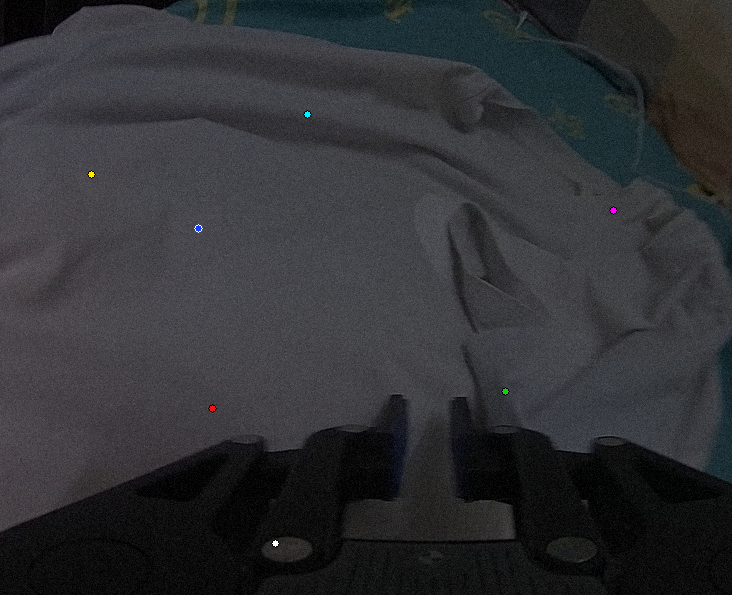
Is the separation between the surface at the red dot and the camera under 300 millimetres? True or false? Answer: True.
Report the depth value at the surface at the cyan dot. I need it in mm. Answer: 227
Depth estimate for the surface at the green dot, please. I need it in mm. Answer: 166
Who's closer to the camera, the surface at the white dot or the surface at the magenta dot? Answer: surface at the white dot
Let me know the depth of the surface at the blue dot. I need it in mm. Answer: 178
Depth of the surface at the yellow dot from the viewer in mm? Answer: 165
